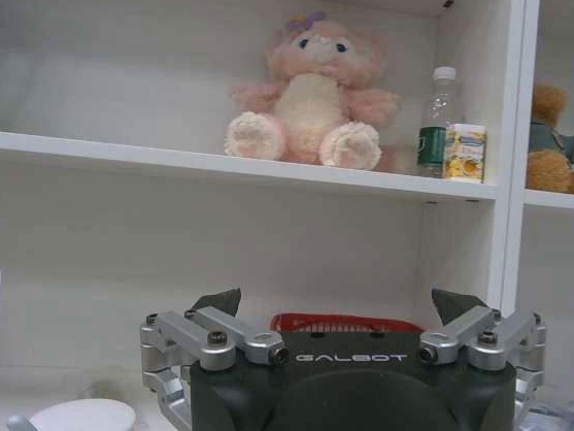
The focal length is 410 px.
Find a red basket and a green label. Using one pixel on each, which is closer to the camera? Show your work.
Red basket: pixel (289, 322), depth ≈ 68.0 cm
Green label: pixel (431, 136), depth ≈ 58.5 cm
Depths: 58.5 < 68.0
Closer: green label
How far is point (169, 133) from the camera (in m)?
0.68
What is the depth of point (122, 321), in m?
0.67
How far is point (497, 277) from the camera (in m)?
0.49
